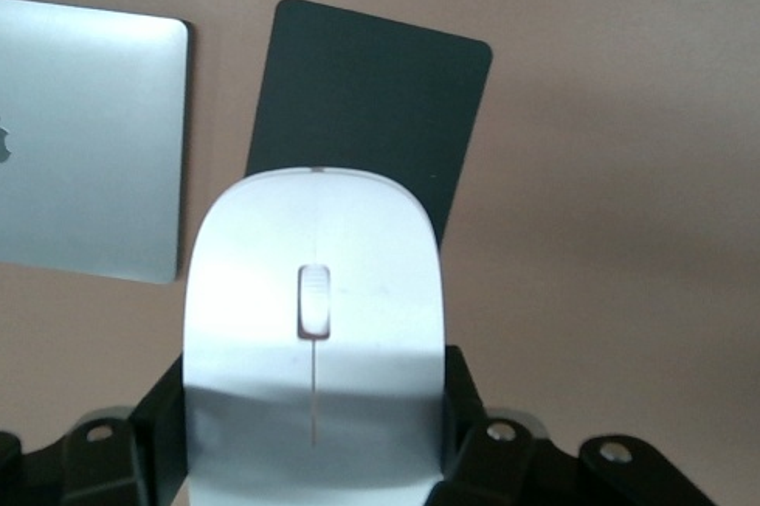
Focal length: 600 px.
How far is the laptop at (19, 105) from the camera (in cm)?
49.1
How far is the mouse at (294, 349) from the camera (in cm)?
13.1
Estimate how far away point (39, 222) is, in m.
0.484
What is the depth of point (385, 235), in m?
0.132
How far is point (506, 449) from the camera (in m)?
0.109
